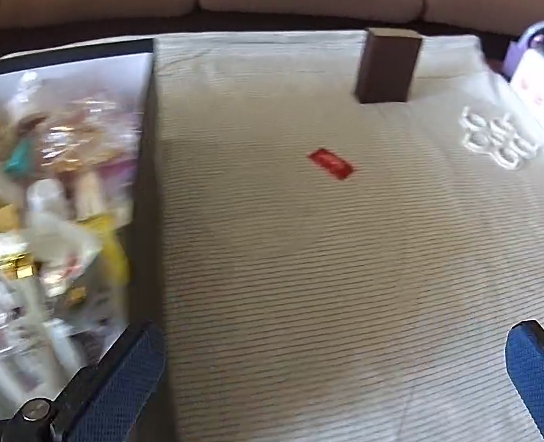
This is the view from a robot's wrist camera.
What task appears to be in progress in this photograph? A gripper appears to be picking up or sorting small items between a cloth-covered surface and an open box.
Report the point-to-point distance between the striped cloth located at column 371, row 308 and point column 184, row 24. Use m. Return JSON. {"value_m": 0.954}
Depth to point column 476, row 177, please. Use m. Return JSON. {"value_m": 0.413}
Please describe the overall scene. A pale, ribbed cloth covers a flat surface on which a small red item, a dark brown block-like object and a white object made of loops are spread out. On the left is an open, dark-edged container filled with assorted small items, many of which appear to be in clear plastic wrapping. Blue-padded gripper fingers are visible at the lower edges of the view.
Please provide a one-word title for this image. Sorting
